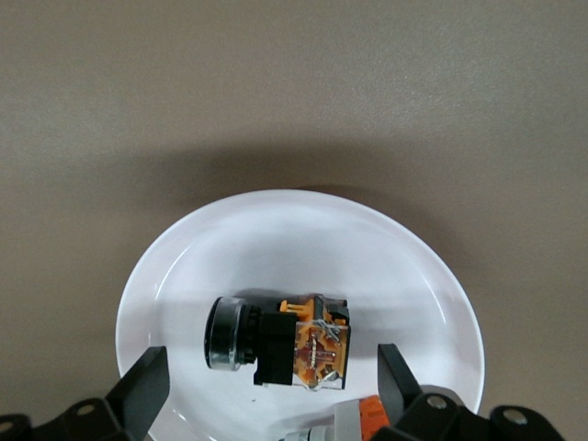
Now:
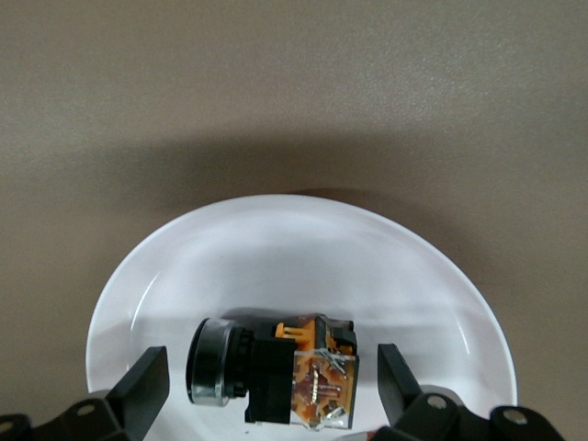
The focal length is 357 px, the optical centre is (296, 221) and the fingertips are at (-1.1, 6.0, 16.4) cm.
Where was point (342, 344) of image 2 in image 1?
[336, 317]
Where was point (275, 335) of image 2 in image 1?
[279, 310]
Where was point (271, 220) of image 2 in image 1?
[276, 212]
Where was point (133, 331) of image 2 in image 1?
[156, 310]
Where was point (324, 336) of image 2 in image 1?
[322, 311]
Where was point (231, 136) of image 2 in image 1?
[243, 140]
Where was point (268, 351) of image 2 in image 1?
[273, 323]
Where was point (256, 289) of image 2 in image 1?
[263, 272]
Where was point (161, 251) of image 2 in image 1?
[181, 239]
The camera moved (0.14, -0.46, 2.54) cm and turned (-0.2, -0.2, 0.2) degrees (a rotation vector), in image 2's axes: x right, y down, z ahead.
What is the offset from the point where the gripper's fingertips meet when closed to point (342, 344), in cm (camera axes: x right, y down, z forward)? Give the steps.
In image 1: (336, 317)
Lens distortion: small
Without the rotation = (336, 317) rotated by (0.2, 0.2, -0.2) degrees = (338, 316)
Shift in y = 316 - 344 = -28 px
Pixels from centre = 316 - 221 = 95 px
Depth = (focal length × move down - pixels from centre × move ahead) / shift = (357 × (-0.46) - 95 × 2.54) / (-28) = (-164.22 - 241.3) / (-28) = -405.52 / (-28) = 14.5 cm
Right of the camera = (x - centre x) × depth / focal length = (342 - 296) × 14.5 / 357 = 1.9 cm
Down from the camera = (y - centre y) × depth / focal length = (344 - 221) × 14.5 / 357 = 5.0 cm
Offset = (right, down, depth) - fingertips = (1.9, 5.0, 14.5) - (-1.1, 6.0, 16.4) = (3.0, -1.0, -1.9) cm
If I closed now, would that point be between the fingertips? maybe
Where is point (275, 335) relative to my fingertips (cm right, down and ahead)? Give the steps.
In image 1: (279, 310)
Lens distortion: small
Without the rotation = (279, 310) rotated by (0.2, 0.2, -0.2) degrees = (281, 309)
Shift in y = 309 - 335 = -26 px
Pixels from centre = 309 - 221 = 88 px
Depth = (focal length × move down - pixels from centre × move ahead) / shift = (357 × (-0.46) - 88 × 2.54) / (-26) = (-164.22 - 223.52) / (-26) = -387.74 / (-26) = 14.9 cm
Right of the camera = (x - centre x) × depth / focal length = (275 - 296) × 14.9 / 357 = -0.9 cm
Down from the camera = (y - centre y) × depth / focal length = (335 - 221) × 14.9 / 357 = 4.8 cm
Offset = (right, down, depth) - fingertips = (-0.9, 4.8, 14.9) - (-1.1, 6.0, 16.4) = (0.2, -1.2, -1.5) cm
If I closed now, would that point be between the fingertips? maybe
